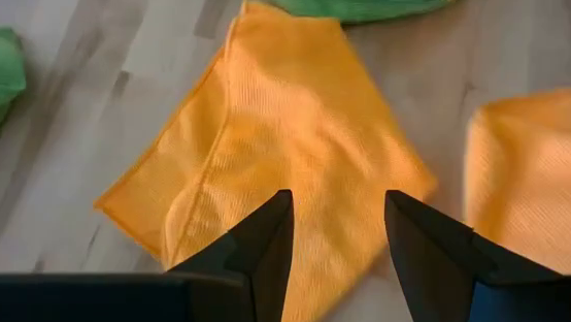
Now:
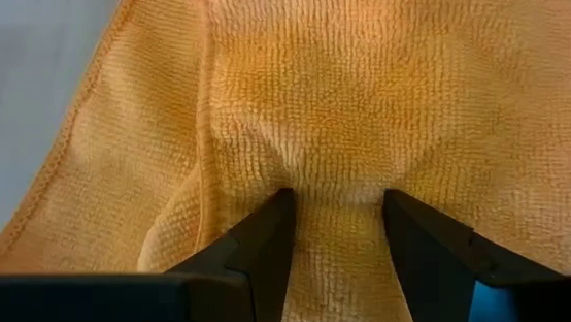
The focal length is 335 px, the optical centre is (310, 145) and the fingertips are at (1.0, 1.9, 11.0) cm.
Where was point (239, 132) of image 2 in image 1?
[227, 163]
